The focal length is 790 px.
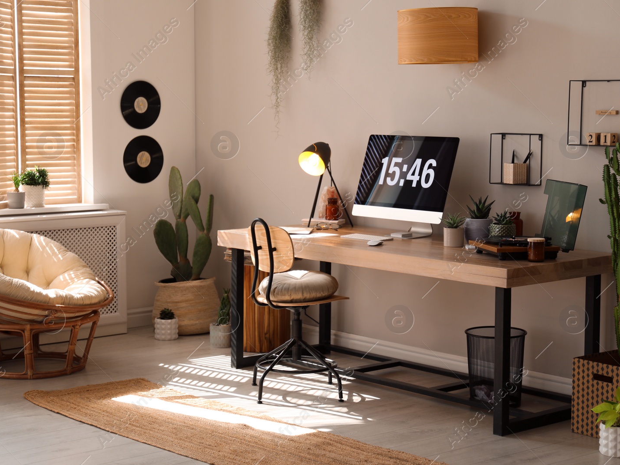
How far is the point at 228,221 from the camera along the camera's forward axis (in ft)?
18.7

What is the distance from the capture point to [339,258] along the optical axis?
12.7 feet

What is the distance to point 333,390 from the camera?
4062mm

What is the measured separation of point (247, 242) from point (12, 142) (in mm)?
1833

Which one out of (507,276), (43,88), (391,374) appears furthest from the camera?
(43,88)

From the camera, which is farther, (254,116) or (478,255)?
(254,116)

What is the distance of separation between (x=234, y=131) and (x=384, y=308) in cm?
176

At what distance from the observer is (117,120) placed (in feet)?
17.7

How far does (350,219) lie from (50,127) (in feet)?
6.94

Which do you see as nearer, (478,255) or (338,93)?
(478,255)

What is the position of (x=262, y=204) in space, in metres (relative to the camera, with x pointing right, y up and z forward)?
(-0.32, 0.19, 5.39)

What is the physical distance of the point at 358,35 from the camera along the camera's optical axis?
4.64 m

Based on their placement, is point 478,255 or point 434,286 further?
point 434,286

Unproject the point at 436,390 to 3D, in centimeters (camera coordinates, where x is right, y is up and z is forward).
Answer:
(61, -76, 379)

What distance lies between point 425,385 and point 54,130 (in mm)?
2955

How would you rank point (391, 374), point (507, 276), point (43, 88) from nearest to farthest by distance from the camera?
point (507, 276), point (391, 374), point (43, 88)

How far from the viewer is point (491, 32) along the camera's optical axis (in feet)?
13.1

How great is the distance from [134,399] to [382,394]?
123 cm

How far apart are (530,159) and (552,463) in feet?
4.92

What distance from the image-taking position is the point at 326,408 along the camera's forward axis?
3.76 m

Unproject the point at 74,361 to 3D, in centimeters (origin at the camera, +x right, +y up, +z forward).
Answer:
(-136, -74, 459)

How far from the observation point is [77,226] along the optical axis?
16.8 feet

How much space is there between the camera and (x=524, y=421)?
3423mm
